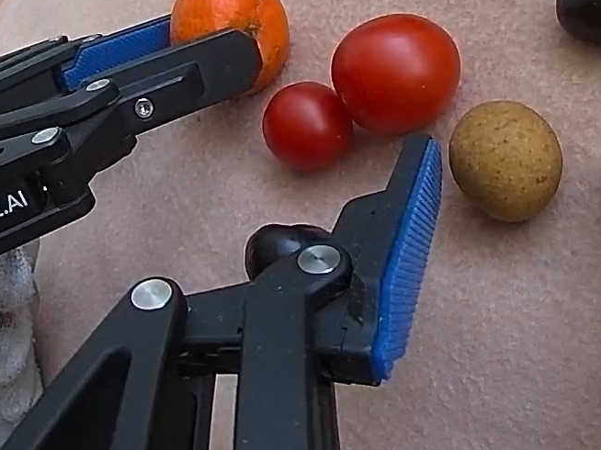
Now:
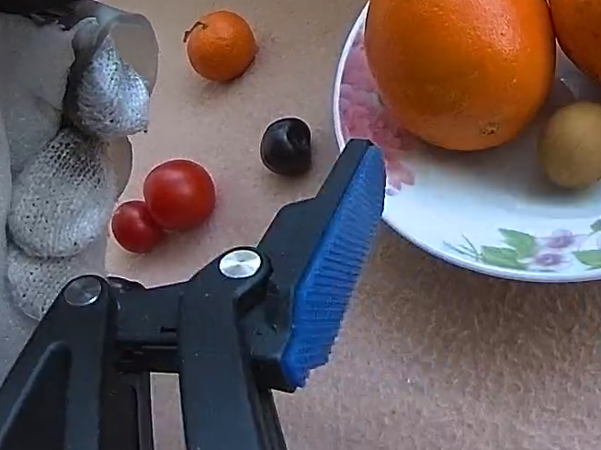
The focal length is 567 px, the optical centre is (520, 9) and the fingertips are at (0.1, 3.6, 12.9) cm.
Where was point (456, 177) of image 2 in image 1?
out of view
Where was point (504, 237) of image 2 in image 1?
out of view
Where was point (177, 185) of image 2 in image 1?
[399, 57]
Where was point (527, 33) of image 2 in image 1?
out of view
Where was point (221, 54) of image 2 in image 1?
out of view
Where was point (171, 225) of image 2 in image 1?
[376, 122]
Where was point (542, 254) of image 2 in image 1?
out of view
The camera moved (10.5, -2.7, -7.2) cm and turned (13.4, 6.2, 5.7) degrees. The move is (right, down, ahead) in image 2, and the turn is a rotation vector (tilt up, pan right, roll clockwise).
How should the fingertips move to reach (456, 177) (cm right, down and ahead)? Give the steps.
Match in image 1: out of view, so can't triangulate
Depth ≈ 18.0 cm
Right of the camera ≈ -2.1 cm
Down from the camera ≈ 5.6 cm
Offset = (right, down, depth) - fingertips = (-2.1, 5.6, 18.0) - (0.1, 3.6, 12.9) = (-2.2, 2.0, 5.1) cm
If I closed now, would that point be between the fingertips? no
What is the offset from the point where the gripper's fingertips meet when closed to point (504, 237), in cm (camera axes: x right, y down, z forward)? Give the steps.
Match in image 1: out of view, so can't triangulate
Depth ≈ 15.2 cm
Right of the camera ≈ -0.4 cm
Down from the camera ≈ 6.5 cm
Offset = (right, down, depth) - fingertips = (-0.4, 6.5, 15.2) - (0.1, 3.6, 12.9) = (-0.5, 2.9, 2.3) cm
If I closed now, would that point be between the fingertips? no
